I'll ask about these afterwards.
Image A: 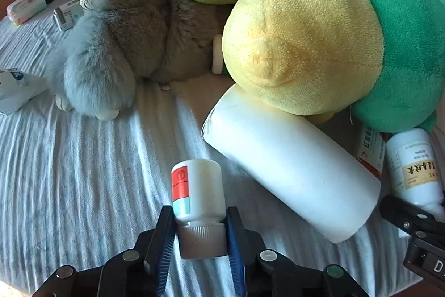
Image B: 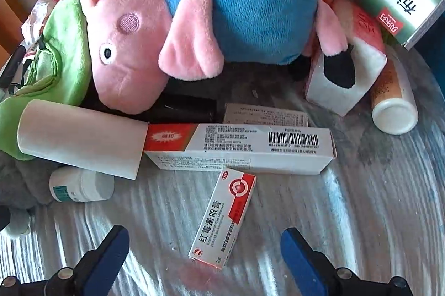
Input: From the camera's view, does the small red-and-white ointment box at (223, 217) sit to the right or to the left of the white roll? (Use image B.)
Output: right
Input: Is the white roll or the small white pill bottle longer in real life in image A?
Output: white roll
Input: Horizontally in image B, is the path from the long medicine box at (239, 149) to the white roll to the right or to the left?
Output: left
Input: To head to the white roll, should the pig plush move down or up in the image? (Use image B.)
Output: down
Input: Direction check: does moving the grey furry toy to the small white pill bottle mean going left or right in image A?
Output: right
